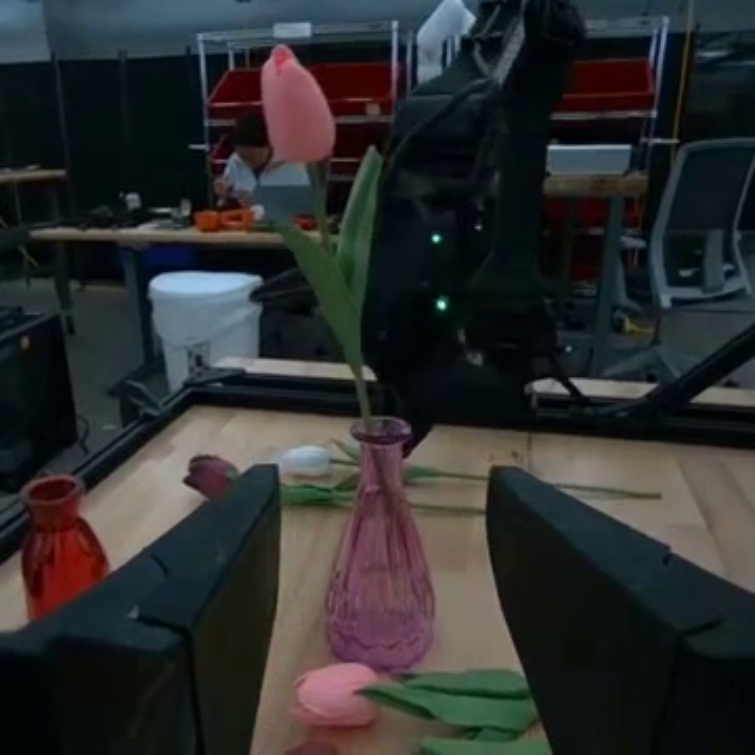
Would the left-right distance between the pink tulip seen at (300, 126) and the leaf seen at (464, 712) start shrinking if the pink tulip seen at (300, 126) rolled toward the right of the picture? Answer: yes
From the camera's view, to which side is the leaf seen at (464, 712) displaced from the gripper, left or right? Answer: right
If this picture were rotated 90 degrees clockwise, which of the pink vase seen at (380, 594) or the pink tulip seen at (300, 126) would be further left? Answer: the pink vase
